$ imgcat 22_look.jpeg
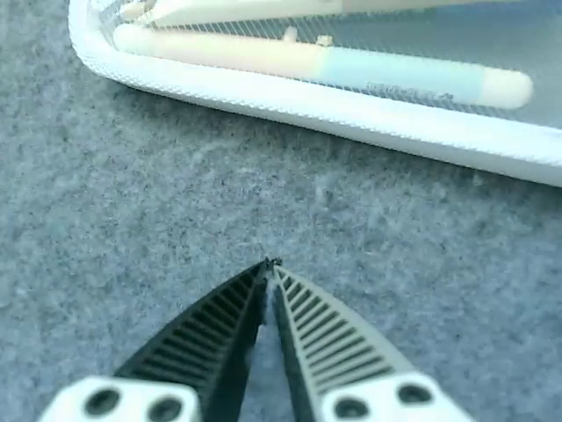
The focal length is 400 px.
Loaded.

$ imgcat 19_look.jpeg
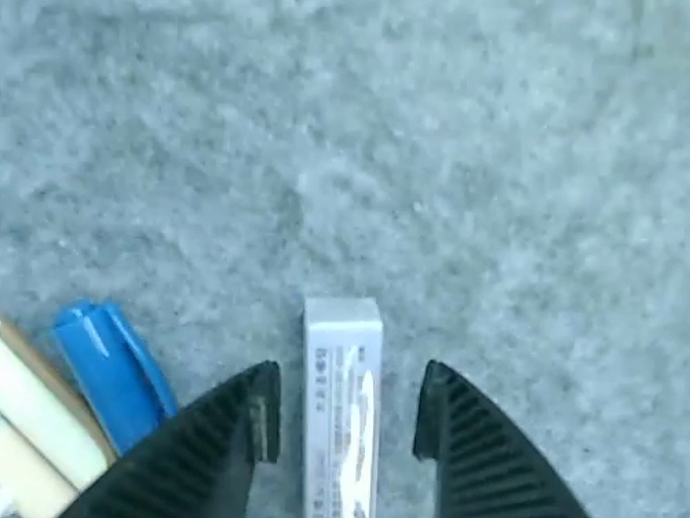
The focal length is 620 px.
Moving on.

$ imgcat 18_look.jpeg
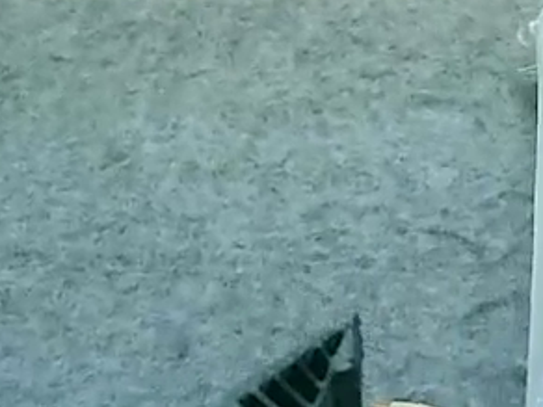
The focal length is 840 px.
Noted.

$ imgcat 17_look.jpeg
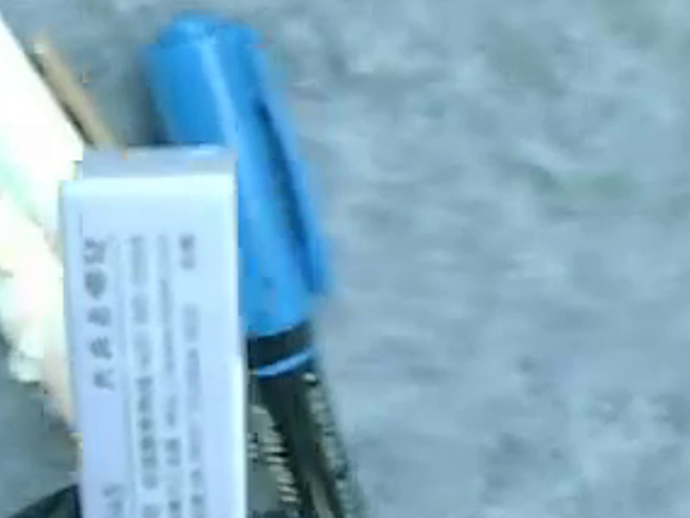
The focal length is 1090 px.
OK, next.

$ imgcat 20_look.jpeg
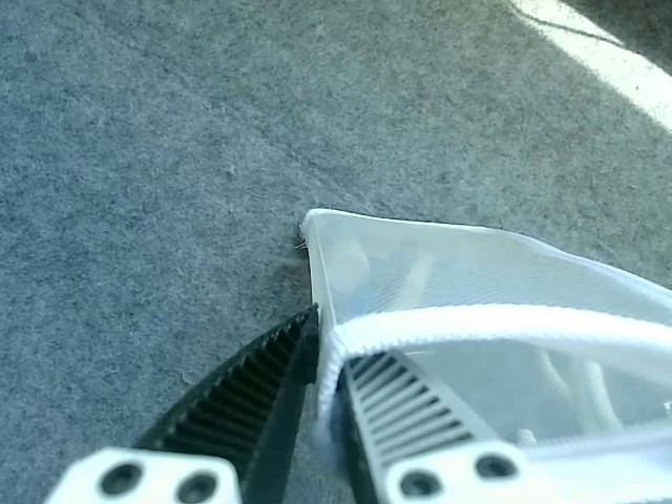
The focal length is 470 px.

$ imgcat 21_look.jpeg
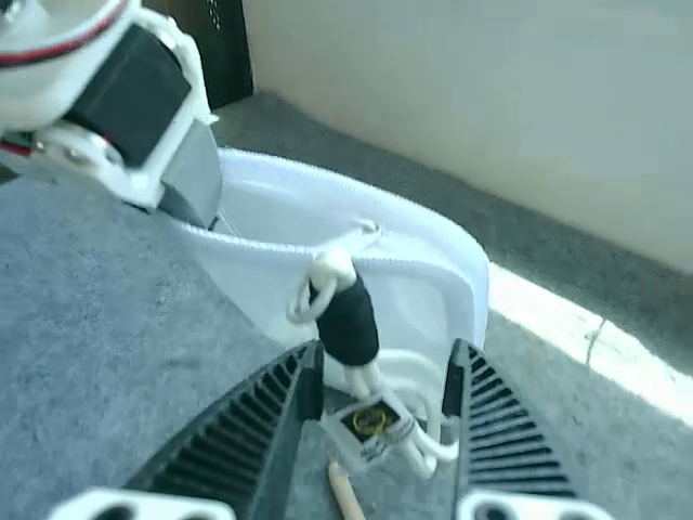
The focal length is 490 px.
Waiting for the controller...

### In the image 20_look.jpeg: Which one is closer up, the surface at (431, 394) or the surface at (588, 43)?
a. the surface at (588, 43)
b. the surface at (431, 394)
b.

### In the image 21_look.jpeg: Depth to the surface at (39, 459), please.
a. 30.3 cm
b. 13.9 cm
a.

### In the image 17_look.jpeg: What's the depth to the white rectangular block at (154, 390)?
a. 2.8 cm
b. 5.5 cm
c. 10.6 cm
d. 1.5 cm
c.

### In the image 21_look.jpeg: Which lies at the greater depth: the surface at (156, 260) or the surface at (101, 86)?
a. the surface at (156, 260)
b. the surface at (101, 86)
a.

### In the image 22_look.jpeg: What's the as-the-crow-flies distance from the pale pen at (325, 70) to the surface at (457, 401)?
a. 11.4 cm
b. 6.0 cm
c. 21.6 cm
a.

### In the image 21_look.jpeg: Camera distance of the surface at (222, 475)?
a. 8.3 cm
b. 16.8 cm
a.

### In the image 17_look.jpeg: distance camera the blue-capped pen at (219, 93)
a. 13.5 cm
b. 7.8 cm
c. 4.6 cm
a.

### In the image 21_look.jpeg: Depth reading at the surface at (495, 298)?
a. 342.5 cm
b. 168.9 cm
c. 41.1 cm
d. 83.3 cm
c.

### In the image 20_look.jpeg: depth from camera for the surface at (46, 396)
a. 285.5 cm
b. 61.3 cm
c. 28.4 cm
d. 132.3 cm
c.

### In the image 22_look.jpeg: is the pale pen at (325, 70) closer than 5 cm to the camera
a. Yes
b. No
b.

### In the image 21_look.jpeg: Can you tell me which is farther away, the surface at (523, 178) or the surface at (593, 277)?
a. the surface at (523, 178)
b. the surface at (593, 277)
a.

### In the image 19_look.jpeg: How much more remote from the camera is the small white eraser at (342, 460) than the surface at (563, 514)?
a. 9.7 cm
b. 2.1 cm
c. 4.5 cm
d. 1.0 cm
c.

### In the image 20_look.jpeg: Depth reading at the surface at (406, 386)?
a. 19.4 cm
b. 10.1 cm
b.

